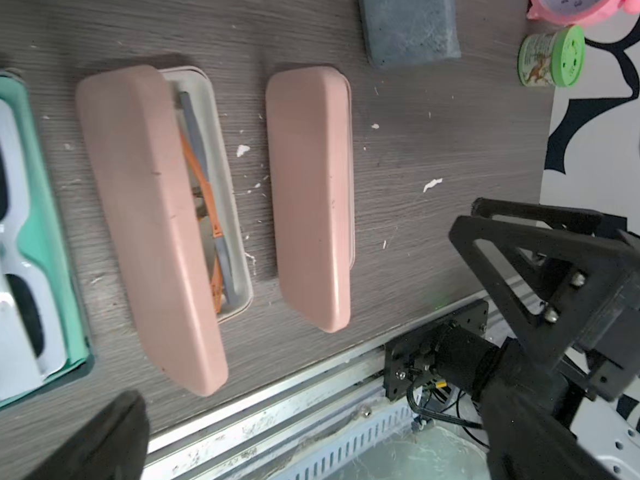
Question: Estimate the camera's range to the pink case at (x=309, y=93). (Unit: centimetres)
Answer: 21.8 cm.

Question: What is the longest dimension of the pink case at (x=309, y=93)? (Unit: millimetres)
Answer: Looks like 158 mm.

